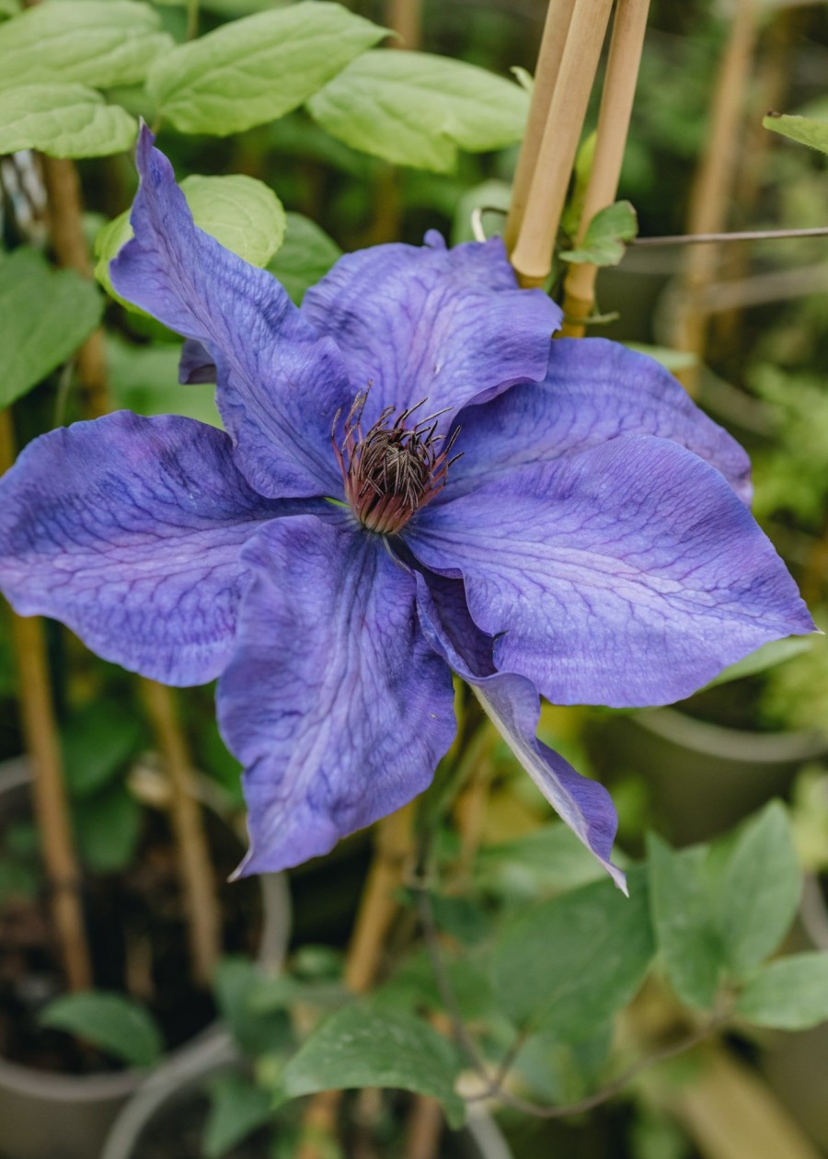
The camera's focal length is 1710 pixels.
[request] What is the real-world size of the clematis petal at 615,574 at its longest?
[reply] I'd say 2.9 in.
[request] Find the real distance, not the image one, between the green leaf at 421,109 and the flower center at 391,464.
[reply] About 3.8 in.
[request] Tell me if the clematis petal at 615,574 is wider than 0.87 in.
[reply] Yes
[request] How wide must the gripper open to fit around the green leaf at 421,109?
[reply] Best guess: 1.0 in.
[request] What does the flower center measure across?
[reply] 0.8 in wide.
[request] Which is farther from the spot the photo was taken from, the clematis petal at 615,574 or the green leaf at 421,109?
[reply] Probably the green leaf.
